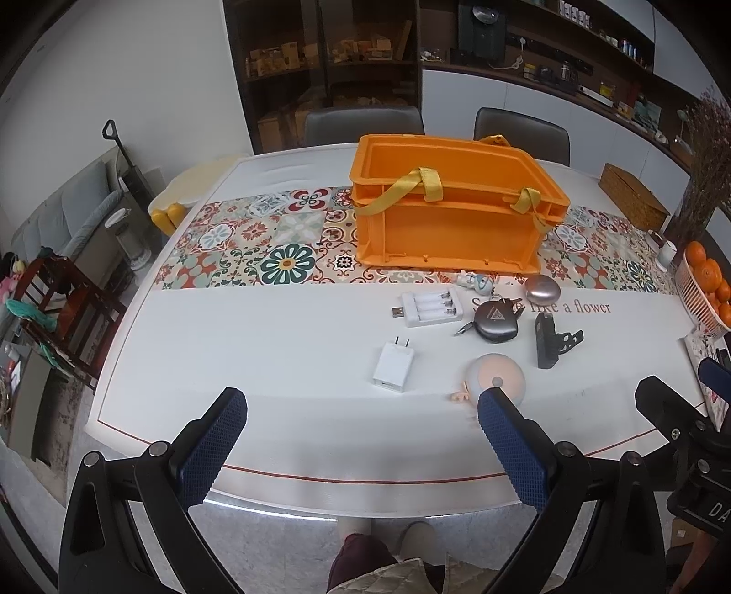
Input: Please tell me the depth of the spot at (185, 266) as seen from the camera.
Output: The estimated depth of the spot at (185, 266) from the camera is 0.455 m.
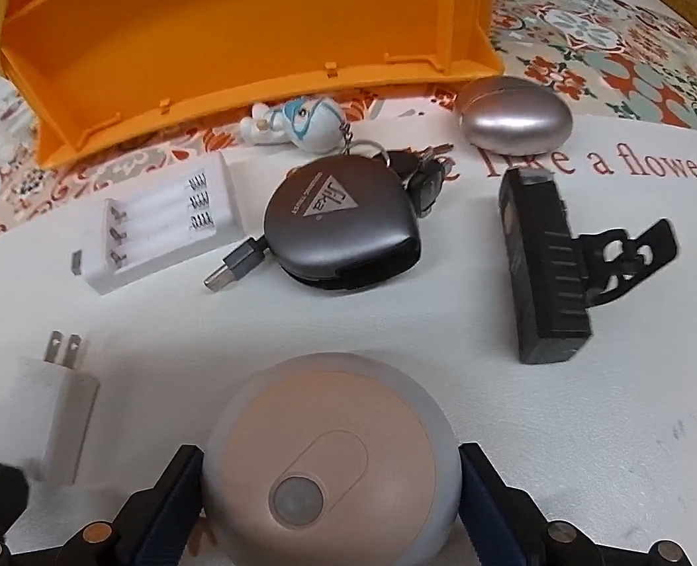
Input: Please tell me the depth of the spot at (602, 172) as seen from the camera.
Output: The estimated depth of the spot at (602, 172) from the camera is 0.182 m.
